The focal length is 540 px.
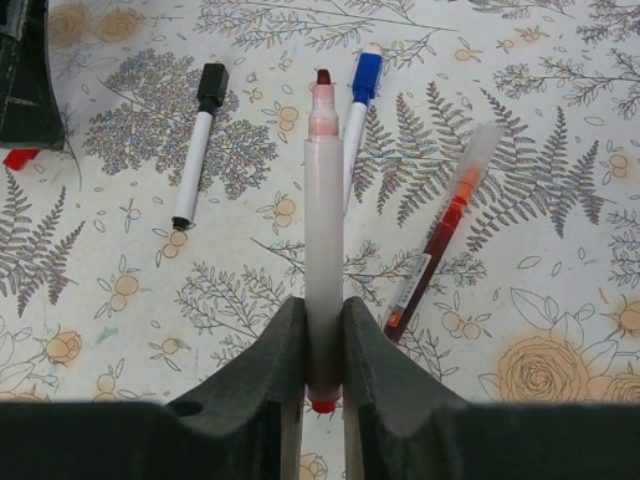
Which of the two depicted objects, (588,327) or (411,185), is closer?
(588,327)

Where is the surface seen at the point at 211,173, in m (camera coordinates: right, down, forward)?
(-0.061, -0.038, 0.306)

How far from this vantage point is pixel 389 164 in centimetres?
29.5

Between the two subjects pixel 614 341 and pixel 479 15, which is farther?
pixel 479 15

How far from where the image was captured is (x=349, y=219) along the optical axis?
0.285 m

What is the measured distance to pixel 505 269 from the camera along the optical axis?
26.6cm

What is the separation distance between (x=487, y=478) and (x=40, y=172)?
1.125 feet

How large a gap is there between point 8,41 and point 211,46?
0.128m

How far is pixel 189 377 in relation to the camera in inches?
10.43

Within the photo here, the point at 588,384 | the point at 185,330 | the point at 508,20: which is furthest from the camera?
the point at 508,20

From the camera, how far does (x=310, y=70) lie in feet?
1.066

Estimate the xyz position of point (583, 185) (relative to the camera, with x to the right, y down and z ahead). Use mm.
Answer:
(137, -28, 277)

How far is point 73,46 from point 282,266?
21.4 centimetres

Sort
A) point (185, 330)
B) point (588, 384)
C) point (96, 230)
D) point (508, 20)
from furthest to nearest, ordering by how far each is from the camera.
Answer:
point (508, 20)
point (96, 230)
point (185, 330)
point (588, 384)

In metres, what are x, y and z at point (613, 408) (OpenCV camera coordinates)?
(0.019, 0.011, 0.034)

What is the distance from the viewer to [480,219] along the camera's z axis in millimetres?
277

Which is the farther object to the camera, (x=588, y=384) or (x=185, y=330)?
(x=185, y=330)

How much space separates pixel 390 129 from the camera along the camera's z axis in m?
0.303

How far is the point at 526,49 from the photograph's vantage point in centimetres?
31.2

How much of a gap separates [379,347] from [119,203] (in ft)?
0.794

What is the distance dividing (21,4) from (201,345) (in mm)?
178

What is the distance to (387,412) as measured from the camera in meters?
0.072
